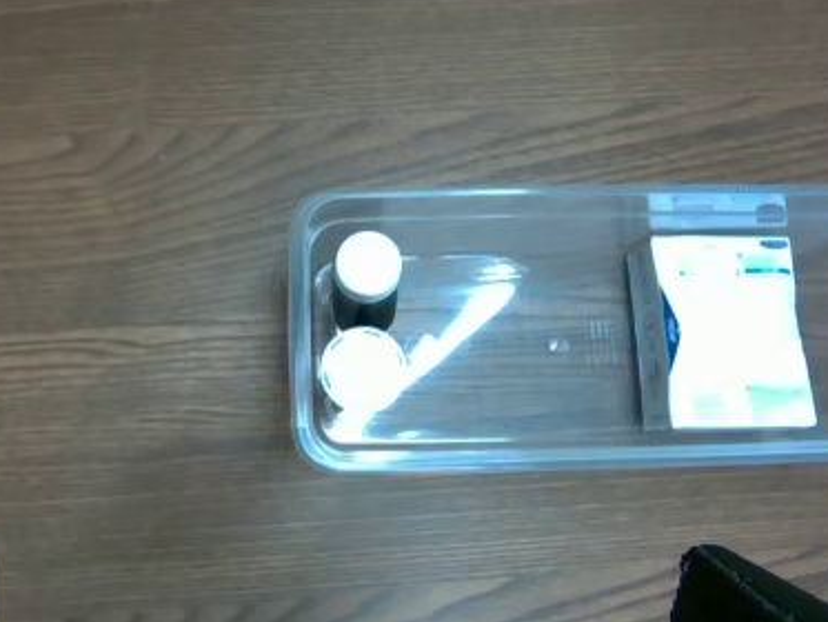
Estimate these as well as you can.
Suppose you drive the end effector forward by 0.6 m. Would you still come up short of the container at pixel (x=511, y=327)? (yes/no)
no
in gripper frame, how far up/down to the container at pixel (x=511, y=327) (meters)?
0.126 m down
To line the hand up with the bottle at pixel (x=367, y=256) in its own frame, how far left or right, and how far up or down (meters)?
0.017 m right; 0.045 m down
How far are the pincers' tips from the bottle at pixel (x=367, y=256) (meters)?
0.231 m
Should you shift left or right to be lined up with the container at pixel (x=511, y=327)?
right
